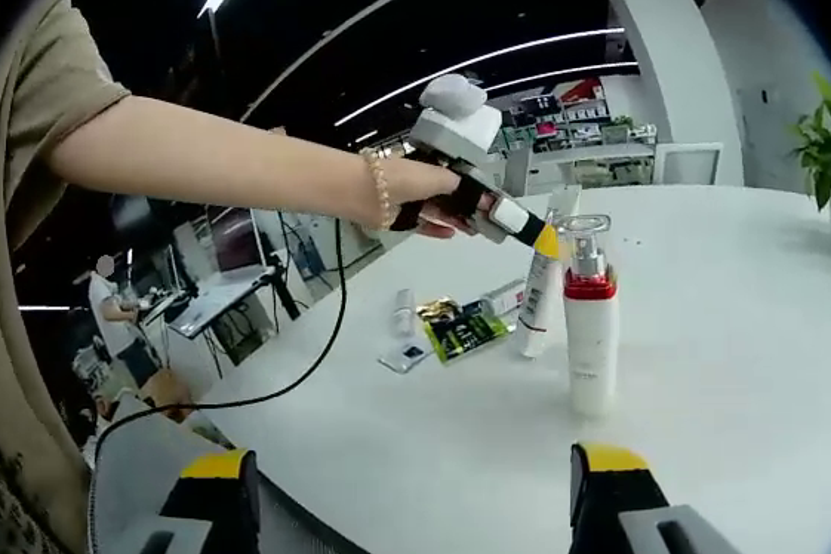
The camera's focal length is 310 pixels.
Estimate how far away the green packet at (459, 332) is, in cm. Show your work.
Actual span ≈ 9.4 cm
Opposite edges: (431, 345), (494, 317)
Apparent span = √((494 - 431)² + (345 - 317)²) = 69 px
Distance from the camera = focal length · actual span / apparent span = 310 · 9.4 / 69 = 42.2 cm
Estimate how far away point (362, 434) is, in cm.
31.4
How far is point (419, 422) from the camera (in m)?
0.303
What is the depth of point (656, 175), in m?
0.769
